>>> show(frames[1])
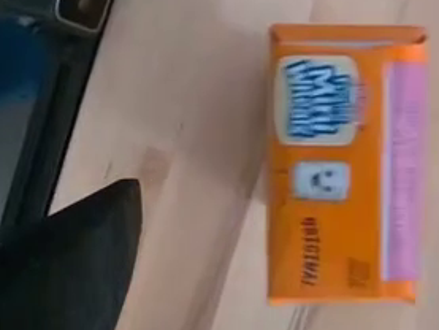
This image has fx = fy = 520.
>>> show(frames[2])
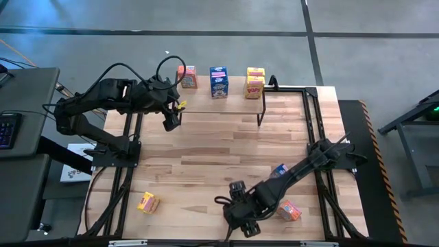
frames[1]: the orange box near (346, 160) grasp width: 39 millimetres.
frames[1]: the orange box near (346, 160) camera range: 126 millimetres.
